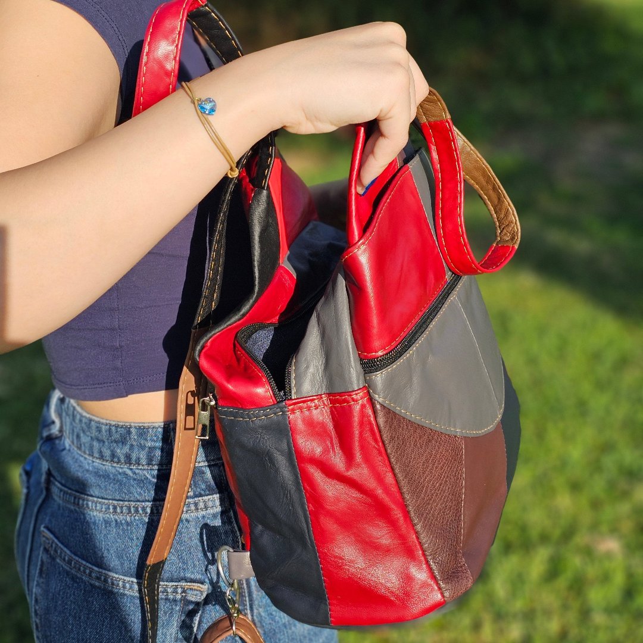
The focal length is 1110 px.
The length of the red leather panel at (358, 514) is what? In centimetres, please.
14.9

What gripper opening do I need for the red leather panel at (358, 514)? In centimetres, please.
5.9

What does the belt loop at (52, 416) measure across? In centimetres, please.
1.3

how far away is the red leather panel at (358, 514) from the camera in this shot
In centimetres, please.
70.5

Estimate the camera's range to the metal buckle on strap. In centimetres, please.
70.5

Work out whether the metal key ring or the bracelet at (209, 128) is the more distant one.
metal key ring

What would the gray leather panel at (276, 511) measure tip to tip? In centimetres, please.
13.8

